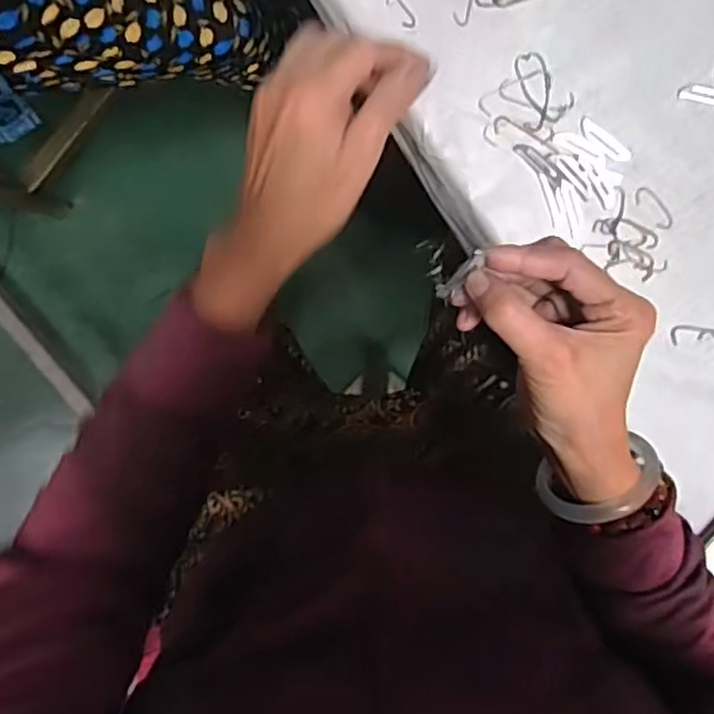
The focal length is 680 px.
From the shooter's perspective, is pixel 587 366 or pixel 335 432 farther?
pixel 335 432

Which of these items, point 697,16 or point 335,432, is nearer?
point 697,16

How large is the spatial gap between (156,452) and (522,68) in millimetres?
321

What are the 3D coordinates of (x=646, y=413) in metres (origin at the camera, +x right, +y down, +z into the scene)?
(0.204, 0.040, 0.463)

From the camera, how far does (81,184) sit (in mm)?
1225

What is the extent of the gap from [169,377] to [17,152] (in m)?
0.975

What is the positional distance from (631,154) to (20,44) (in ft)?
1.620

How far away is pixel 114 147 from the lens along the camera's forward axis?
1204 millimetres

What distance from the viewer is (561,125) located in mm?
429

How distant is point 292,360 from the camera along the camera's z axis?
2.282 ft

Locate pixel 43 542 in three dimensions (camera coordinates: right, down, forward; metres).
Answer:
(-0.146, 0.086, 0.352)

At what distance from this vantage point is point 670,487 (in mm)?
336

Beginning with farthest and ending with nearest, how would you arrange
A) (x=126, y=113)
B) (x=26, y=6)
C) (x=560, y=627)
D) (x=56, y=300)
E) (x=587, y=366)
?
1. (x=56, y=300)
2. (x=126, y=113)
3. (x=26, y=6)
4. (x=560, y=627)
5. (x=587, y=366)

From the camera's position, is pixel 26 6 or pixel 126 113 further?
pixel 126 113

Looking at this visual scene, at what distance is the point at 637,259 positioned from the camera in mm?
442

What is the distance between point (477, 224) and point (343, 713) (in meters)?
0.295

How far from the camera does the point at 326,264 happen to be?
117.7 cm

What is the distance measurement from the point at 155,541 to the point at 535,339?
212 mm

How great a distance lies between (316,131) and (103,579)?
0.739ft

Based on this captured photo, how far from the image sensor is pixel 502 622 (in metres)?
0.339

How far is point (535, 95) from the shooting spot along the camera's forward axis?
426 mm

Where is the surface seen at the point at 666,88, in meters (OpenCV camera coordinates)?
(0.209, -0.181, 0.423)

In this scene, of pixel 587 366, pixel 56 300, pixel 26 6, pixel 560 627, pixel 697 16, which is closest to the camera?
pixel 587 366
